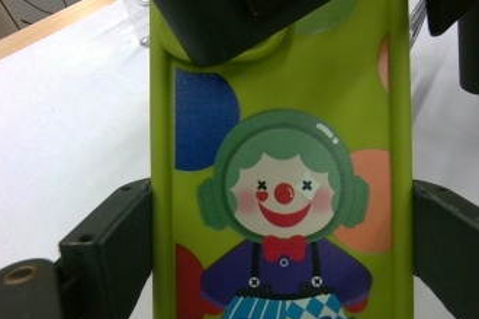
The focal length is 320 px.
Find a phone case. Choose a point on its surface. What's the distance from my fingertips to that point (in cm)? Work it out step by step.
Where the fingertips would meet: pixel (281, 192), depth ≈ 11.2 cm
Phone case: pixel (280, 123), depth ≈ 7.9 cm
Forward = object depth − fingertip depth = 7.9 − 11.2 = -3.3 cm
Right of the fingertips ≈ -0.3 cm
Down from the fingertips ≈ -1.9 cm
Straight-line distance = √(forward² + right² + down²) = √((-3.3)² + (-0.3)² + (-1.9)²) = 3.8 cm
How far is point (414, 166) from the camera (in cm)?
21.4
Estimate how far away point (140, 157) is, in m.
0.231
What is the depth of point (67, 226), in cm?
19.7
